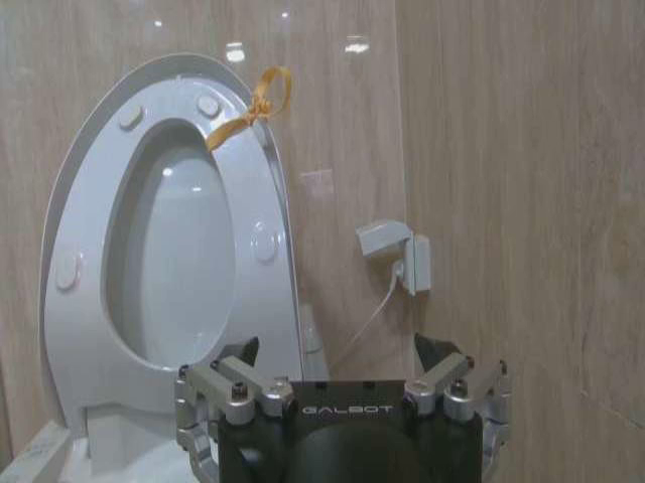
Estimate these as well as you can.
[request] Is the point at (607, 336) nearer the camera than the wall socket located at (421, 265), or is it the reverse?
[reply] The point at (607, 336)
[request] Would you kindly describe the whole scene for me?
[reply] The view shows a white toilet with its lid and seat raised against a shiny beige wall, and a yellow-orange ribbon tied to the seat. To the right, a white fixture with an open cover is mounted on the wall with a white cord running down from it. A dark gripper with silver metal joints and the word GALBOT on it is at the bottom.
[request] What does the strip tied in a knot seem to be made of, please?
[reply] Fabric ribbon
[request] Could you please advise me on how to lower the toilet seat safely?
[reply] Hold it by the edge and lower it slowly so that it doesn't slam down.
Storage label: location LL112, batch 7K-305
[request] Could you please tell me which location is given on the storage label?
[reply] The location on the label is LL112.
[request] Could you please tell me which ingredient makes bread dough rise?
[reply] Yeast
